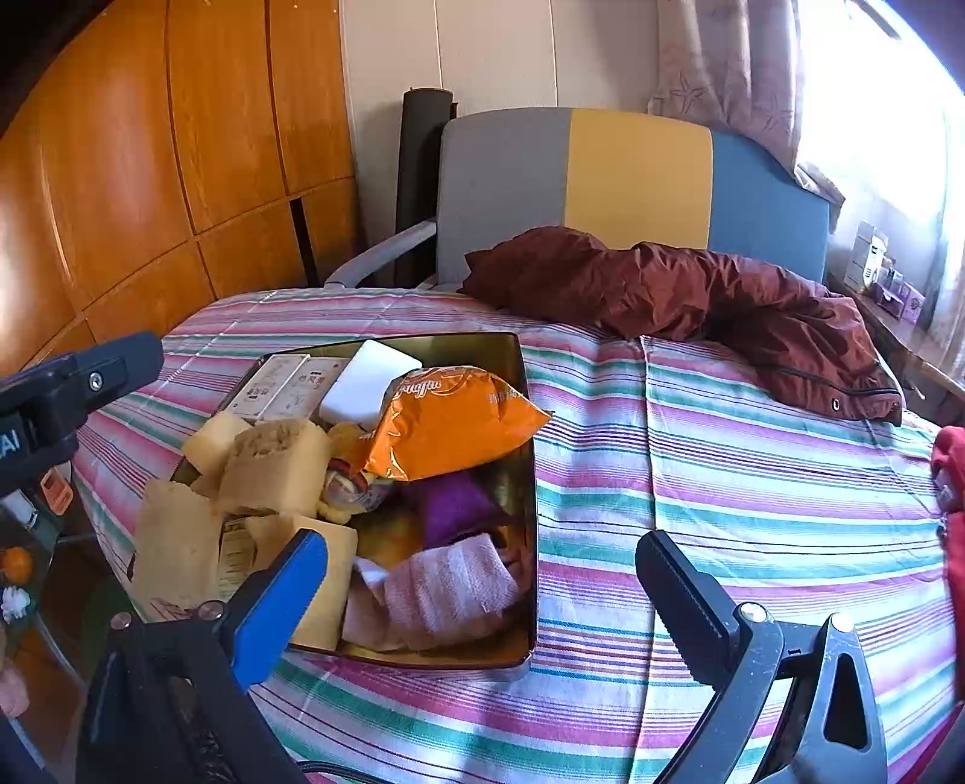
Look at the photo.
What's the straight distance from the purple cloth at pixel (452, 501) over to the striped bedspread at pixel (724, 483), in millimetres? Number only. 219
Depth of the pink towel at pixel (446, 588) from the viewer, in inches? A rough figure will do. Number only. 6
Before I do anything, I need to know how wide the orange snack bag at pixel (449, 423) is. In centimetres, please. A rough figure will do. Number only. 6
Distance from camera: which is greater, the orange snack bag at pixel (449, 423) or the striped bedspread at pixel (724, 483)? striped bedspread
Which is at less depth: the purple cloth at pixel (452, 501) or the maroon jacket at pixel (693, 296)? purple cloth
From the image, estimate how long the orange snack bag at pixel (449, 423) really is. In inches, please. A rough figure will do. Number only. 4
